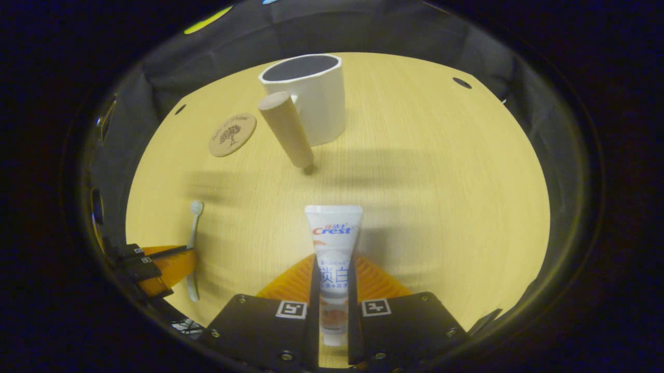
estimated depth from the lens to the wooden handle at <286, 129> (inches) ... 4.0
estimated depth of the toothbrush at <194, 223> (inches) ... 6.2
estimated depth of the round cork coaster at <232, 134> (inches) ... 7.7
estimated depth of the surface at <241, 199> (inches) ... 6.5
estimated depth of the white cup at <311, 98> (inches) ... 4.5
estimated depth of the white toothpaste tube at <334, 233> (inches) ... 5.1
